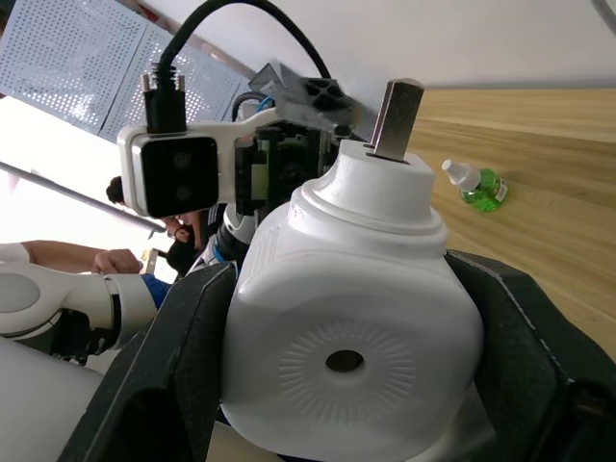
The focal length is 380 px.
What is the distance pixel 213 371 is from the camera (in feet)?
0.26

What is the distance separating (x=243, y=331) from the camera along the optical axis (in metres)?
0.07

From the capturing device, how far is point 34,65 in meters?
1.07

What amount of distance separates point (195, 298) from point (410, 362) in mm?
46

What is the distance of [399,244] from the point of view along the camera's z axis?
7.5 cm

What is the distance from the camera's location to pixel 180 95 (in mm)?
191

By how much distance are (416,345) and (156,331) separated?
5.0 centimetres

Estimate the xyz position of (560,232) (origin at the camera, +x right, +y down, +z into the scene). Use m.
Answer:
(0.233, 0.003, 0.345)

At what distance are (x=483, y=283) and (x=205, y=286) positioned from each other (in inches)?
2.40

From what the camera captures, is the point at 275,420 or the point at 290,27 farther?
the point at 290,27

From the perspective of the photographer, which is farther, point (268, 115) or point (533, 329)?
point (268, 115)

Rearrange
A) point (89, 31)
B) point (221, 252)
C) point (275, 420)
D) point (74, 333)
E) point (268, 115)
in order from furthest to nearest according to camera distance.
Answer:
point (89, 31) → point (74, 333) → point (221, 252) → point (268, 115) → point (275, 420)

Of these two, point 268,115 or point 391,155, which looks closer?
point 391,155

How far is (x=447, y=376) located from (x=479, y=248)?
37.7 centimetres

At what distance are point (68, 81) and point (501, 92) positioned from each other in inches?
45.96

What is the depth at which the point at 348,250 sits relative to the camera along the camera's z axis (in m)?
0.07

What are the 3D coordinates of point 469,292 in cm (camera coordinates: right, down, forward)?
(3.8, 1.5, 8.9)

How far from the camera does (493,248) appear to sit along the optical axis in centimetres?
40.3

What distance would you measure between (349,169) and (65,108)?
52.36 inches

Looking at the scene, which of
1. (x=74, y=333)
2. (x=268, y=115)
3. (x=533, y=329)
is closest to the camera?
(x=533, y=329)

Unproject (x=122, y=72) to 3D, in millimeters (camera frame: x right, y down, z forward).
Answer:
(-557, -468, 1121)

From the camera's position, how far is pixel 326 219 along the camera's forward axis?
78 mm

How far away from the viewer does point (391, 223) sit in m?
0.08
